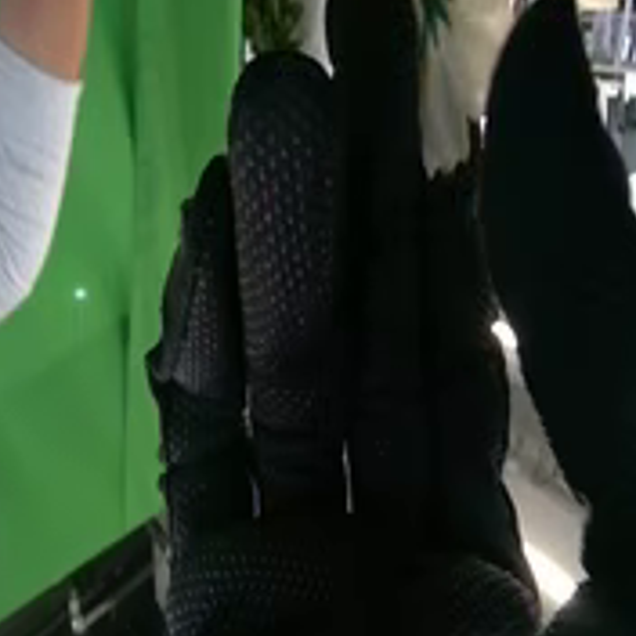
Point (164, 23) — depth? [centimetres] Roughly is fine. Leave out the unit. 116
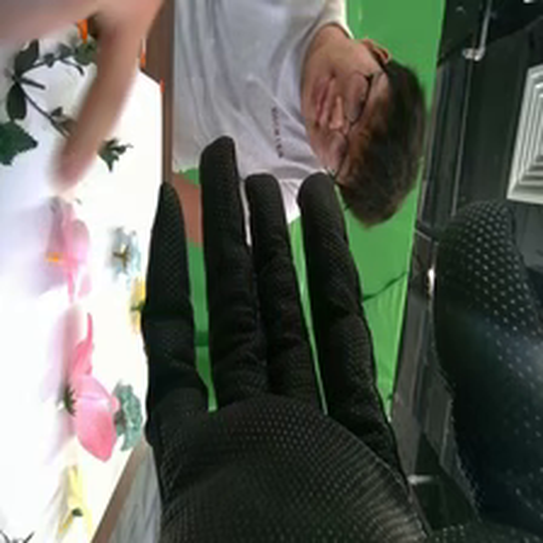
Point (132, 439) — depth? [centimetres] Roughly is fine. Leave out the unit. 34
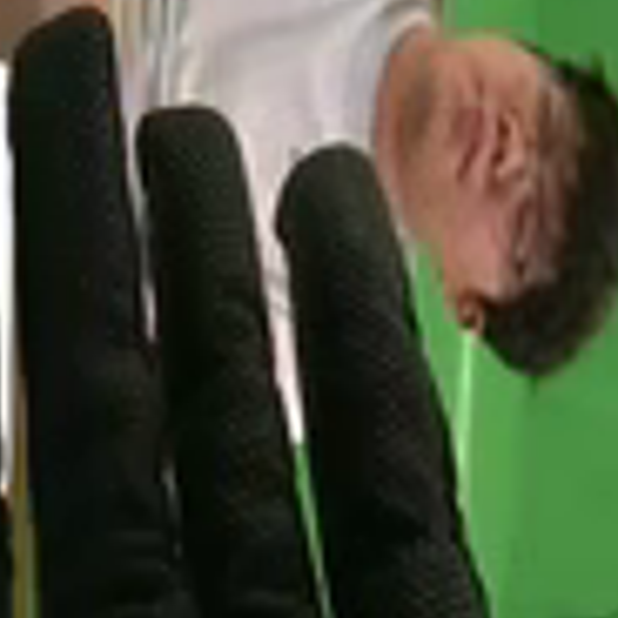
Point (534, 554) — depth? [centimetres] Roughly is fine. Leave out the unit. 156
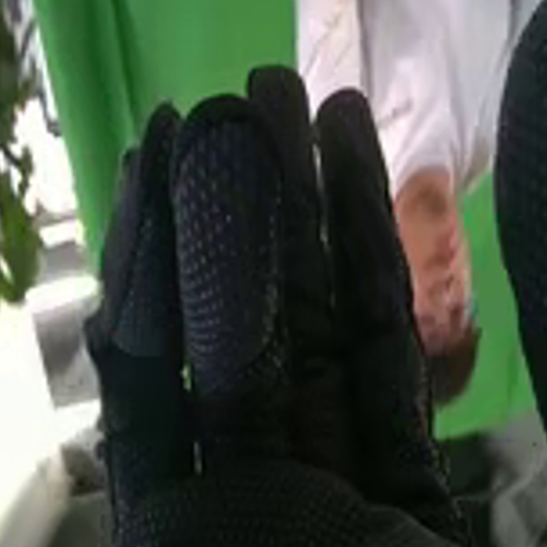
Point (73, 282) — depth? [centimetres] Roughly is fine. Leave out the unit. 334
